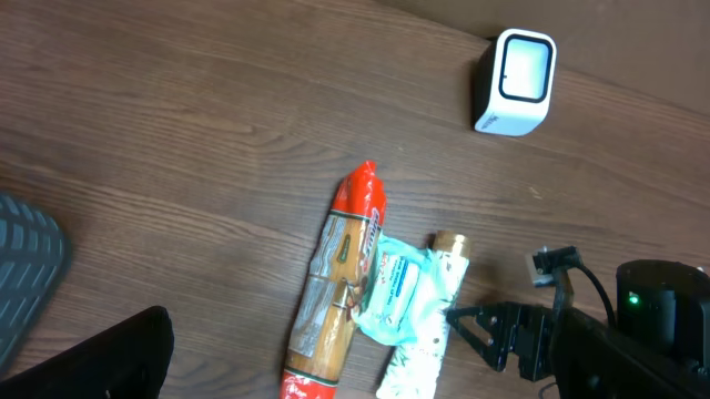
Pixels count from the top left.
Question: From this vantage point, how far off is the gold cap at column 452, row 243? A rough figure will do. Write numbers in words.
Answer: Forty-five centimetres

Question: How far across, left or right, is the gold cap at column 452, row 243 from the jaws? A rough figure will do. Write numbers in words.
Answer: Right: twelve centimetres

